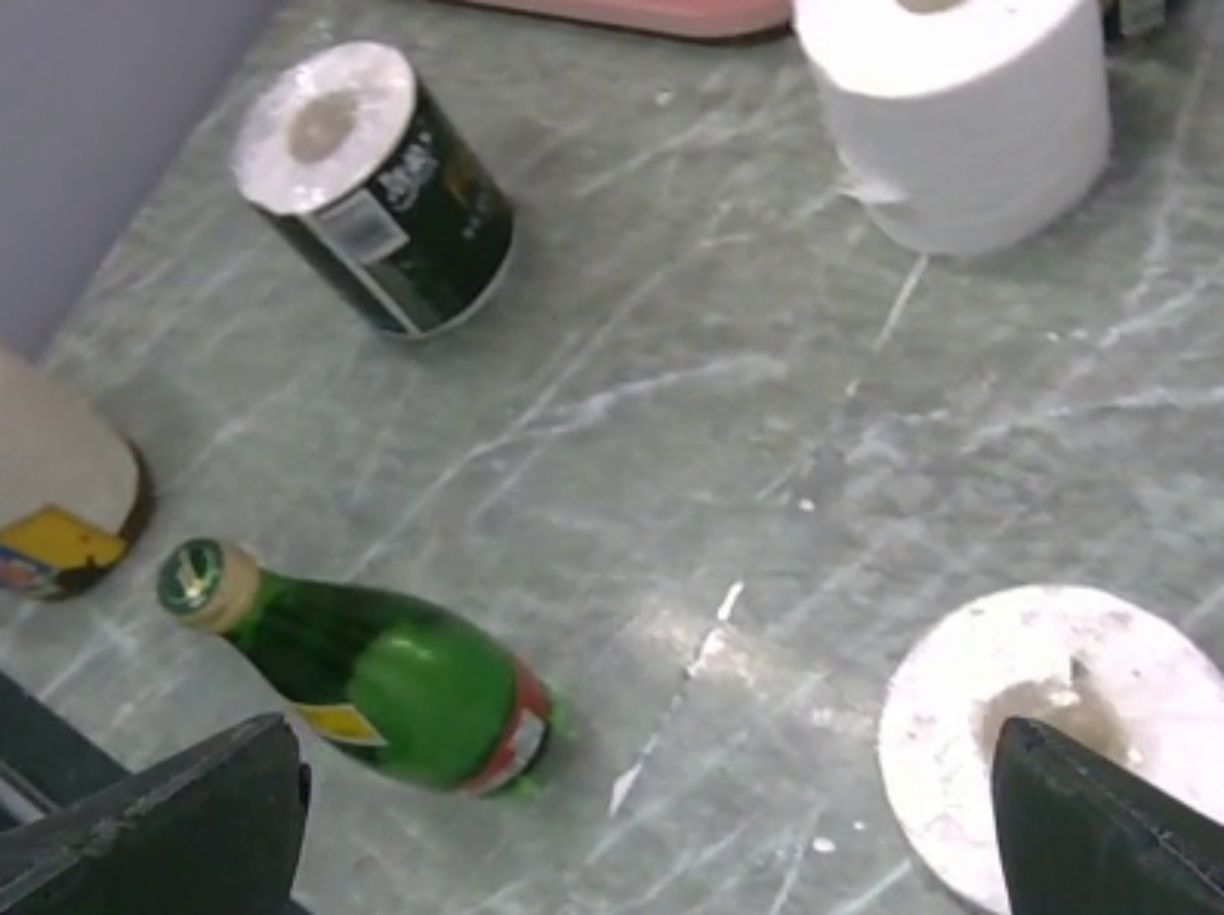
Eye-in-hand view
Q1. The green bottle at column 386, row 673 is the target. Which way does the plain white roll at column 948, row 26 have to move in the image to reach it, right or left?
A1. left

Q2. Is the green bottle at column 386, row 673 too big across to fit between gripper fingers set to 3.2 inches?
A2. nope

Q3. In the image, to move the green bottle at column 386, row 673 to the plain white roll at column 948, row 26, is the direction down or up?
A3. up

